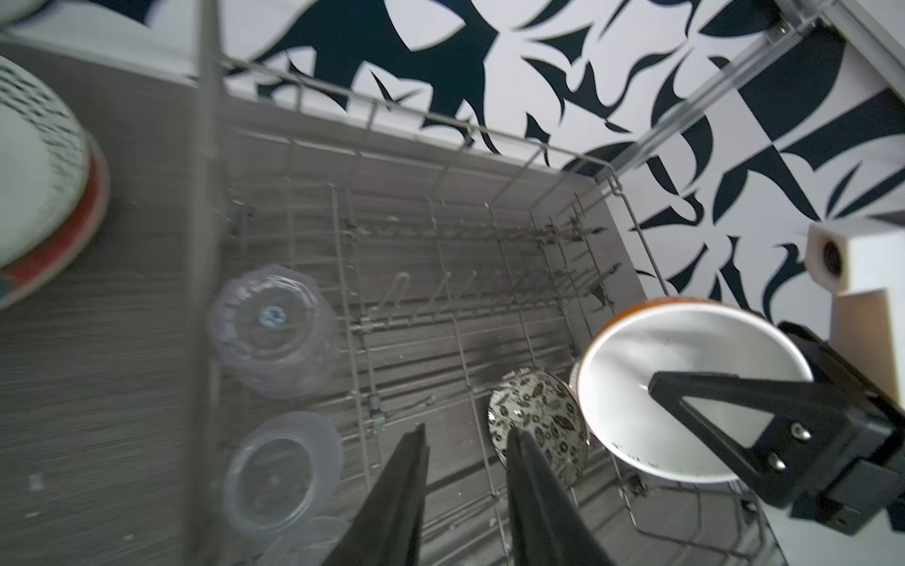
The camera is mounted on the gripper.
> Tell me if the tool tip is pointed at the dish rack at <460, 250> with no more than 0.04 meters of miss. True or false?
False.
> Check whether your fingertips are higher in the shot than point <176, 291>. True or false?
False.
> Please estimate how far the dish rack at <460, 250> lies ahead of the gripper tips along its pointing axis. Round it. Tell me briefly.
0.38 meters along the approach axis.
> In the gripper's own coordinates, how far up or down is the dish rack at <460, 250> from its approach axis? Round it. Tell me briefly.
Move the gripper 0.10 meters down.
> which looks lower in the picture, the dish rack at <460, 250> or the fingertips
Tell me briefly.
In the picture, the fingertips appear lower than the dish rack at <460, 250>.
